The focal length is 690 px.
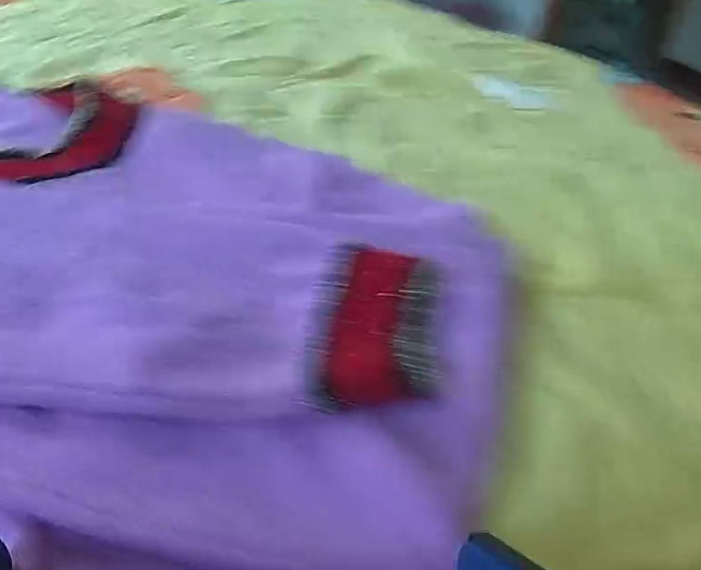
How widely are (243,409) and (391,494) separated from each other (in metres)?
0.05

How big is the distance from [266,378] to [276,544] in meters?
0.05

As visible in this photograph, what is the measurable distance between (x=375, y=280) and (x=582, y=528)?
0.10 metres

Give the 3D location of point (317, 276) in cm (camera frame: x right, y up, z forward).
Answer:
(-1.1, 0.3, 23.0)

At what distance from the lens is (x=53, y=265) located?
21.4cm

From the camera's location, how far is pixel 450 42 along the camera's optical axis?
21.58 inches

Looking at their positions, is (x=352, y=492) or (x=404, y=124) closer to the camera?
(x=352, y=492)

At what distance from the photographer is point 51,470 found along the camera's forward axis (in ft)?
0.50

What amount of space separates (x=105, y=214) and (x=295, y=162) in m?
0.09

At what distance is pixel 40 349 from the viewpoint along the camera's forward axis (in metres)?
0.18

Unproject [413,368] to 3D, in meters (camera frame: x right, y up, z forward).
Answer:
(0.019, -0.024, 0.201)

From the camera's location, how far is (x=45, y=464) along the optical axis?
0.508 ft

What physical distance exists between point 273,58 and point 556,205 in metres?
0.21

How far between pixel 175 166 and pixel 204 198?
0.103 feet

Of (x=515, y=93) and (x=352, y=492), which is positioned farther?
(x=515, y=93)

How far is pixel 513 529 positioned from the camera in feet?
0.57

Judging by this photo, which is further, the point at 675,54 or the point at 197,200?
the point at 675,54

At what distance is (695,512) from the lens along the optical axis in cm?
19.1

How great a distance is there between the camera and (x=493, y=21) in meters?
2.21

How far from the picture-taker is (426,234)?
25.5cm

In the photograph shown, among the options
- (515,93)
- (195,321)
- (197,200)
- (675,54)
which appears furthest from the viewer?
(675,54)

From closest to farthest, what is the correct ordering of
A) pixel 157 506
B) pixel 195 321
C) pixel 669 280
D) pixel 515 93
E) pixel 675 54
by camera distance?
pixel 157 506 < pixel 195 321 < pixel 669 280 < pixel 515 93 < pixel 675 54

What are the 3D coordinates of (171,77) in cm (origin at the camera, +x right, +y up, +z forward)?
(-10.2, 12.6, 39.1)
